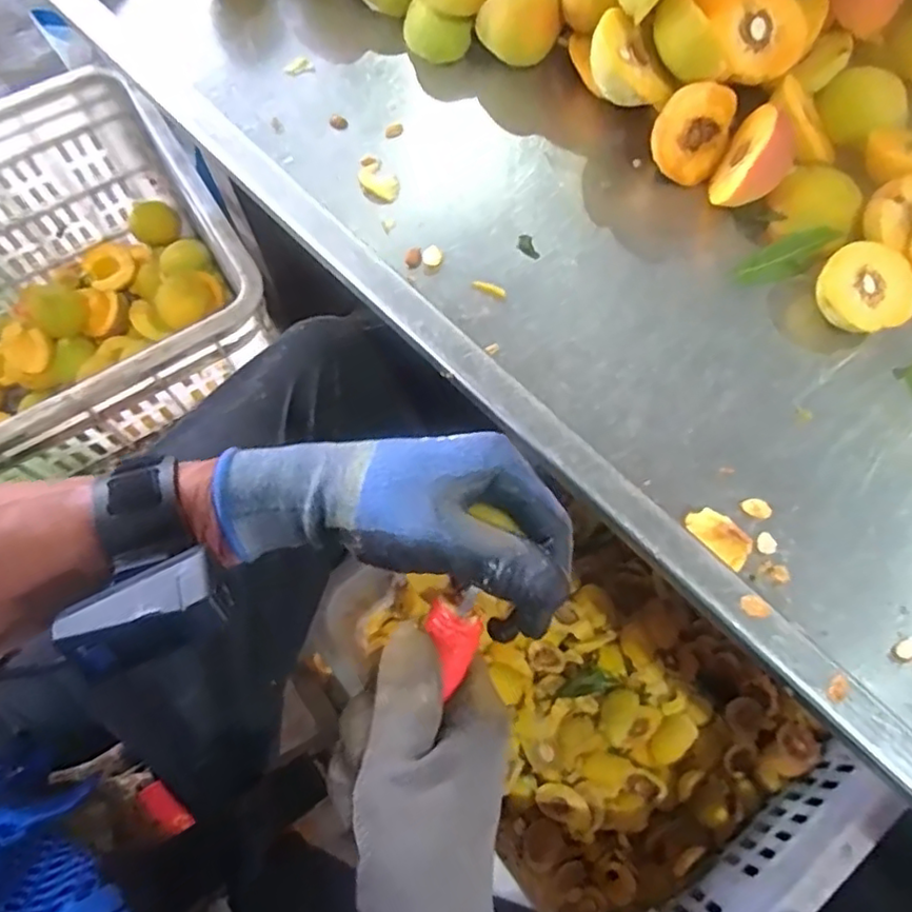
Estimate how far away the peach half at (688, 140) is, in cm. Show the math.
Edges: (693, 83), (693, 186)
Physical span ≈ 7.0 cm
Apparent span = 186 − 83 = 103 px
Focal length ≈ 660 px
Depth = focal length × physical span / apparent span = 660 × 7.0 / 103 = 44.9 cm
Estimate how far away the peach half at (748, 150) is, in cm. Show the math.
Edges: (775, 104), (720, 207)
Physical span ≈ 7.6 cm
Apparent span = √((775 − 720)² + (207 − 104)²) = 117 px
Depth = focal length × physical span / apparent span = 660 × 7.6 / 117 = 42.9 cm
